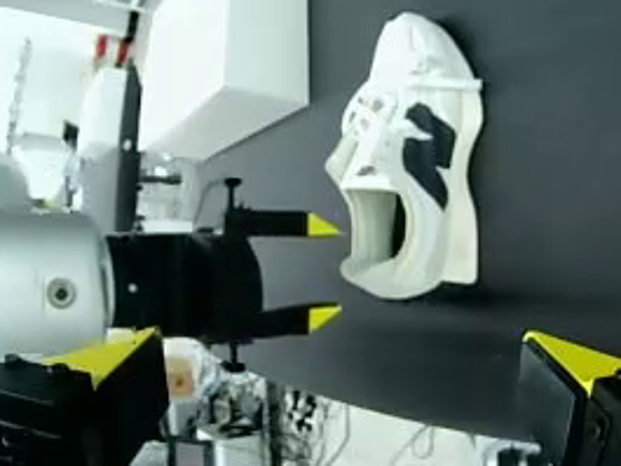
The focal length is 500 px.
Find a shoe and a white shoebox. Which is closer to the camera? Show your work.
Shoe: at (413, 122), depth ≈ 44.3 cm
White shoebox: at (226, 52), depth ≈ 63.0 cm
Compare the depths: 44.3 < 63.0
Answer: shoe
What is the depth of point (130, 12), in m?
4.984
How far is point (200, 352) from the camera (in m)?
2.681
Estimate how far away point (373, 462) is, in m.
1.521
